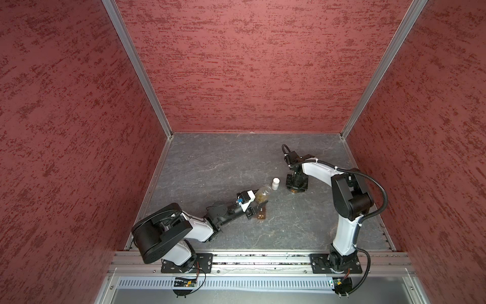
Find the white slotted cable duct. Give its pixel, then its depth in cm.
(325, 282), 72.3 cm
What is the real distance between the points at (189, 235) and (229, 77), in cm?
75.9
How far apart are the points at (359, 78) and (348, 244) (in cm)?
81.7
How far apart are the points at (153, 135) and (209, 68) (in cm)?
52.0
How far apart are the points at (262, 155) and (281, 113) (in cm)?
28.6
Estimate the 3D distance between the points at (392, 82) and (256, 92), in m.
0.655
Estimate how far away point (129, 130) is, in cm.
86.5
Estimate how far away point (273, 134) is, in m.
1.236
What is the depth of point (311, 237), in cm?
83.0
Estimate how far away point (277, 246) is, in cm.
80.7
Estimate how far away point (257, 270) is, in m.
0.750
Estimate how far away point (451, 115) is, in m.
0.608
